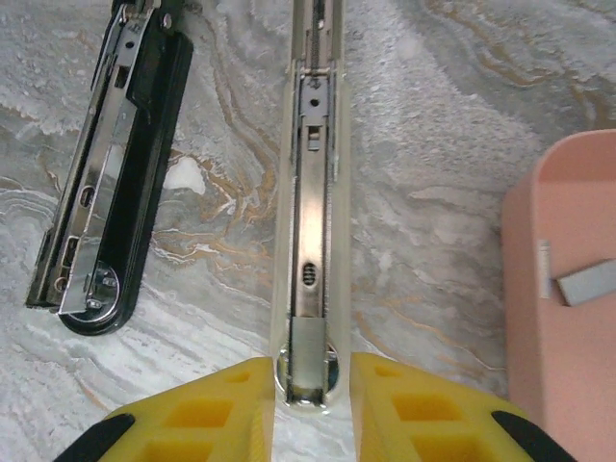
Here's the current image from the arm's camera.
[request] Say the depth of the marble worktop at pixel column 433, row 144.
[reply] 178mm
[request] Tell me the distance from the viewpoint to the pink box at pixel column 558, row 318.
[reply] 162mm
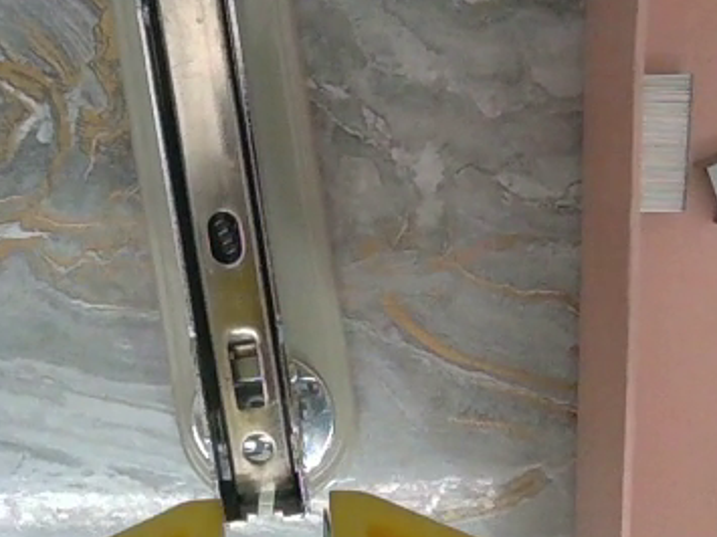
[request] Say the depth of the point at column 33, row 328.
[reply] 160mm
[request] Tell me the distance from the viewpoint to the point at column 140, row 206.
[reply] 156mm
